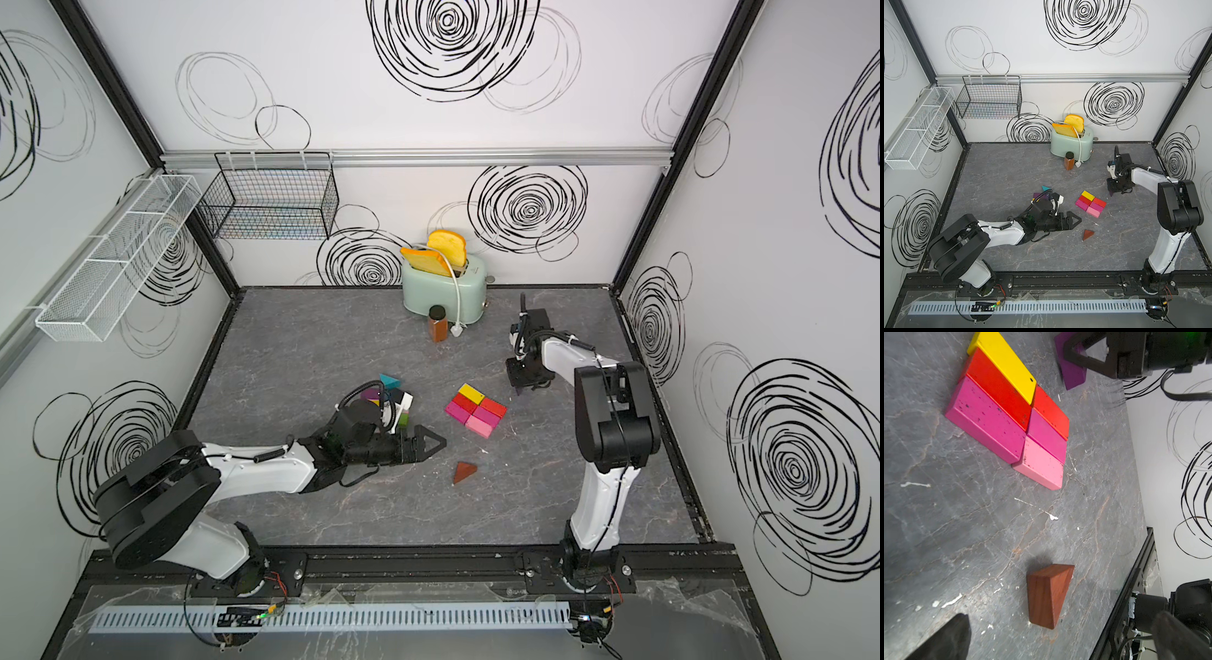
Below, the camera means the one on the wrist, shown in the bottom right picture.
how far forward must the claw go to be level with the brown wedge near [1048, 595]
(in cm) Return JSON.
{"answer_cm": 5.8}
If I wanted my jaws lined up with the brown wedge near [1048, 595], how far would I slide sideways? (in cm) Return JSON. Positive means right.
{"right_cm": -1.0}
